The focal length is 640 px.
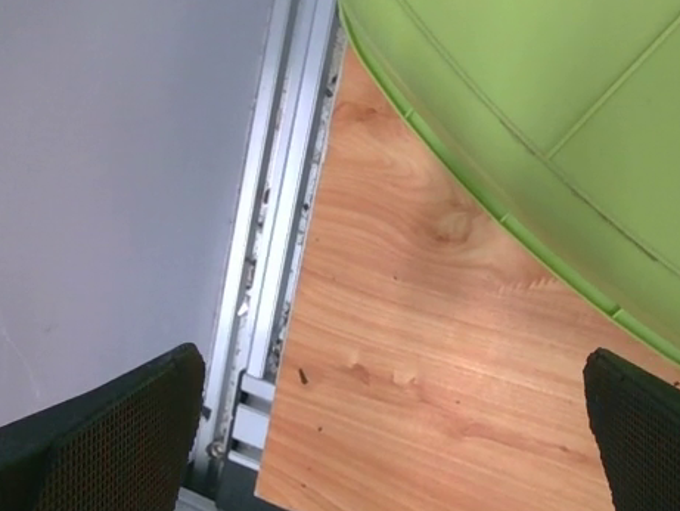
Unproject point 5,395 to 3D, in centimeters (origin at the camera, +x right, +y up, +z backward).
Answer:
(-13.1, -5.5, -25.8)

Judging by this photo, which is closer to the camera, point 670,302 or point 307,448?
point 670,302

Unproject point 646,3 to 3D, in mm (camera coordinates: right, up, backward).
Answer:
(83, 68, -167)

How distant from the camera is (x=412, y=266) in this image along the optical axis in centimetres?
28.5

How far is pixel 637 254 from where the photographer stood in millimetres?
176

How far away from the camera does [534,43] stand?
0.179m

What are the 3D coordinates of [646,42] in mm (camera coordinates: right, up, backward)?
(84, 58, -168)

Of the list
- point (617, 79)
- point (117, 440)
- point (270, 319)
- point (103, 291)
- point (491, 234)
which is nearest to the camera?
point (117, 440)

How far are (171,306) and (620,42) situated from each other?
10.02 inches

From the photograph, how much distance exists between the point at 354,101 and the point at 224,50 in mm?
79

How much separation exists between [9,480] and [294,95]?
0.277 metres

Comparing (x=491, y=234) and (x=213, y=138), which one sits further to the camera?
(x=213, y=138)

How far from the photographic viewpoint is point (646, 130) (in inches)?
6.72

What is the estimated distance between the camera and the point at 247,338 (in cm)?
37.3

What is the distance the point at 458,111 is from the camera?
7.48 inches

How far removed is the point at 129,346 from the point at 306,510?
0.122 meters

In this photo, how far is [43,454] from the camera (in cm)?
8.6

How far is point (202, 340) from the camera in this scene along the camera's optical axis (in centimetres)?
38.3

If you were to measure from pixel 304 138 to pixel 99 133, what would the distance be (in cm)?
10.0

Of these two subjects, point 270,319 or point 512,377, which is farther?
point 270,319

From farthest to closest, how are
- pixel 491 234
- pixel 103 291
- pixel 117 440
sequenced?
pixel 103 291
pixel 491 234
pixel 117 440

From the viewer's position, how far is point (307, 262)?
30.4 centimetres

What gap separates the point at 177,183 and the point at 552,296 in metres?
0.185
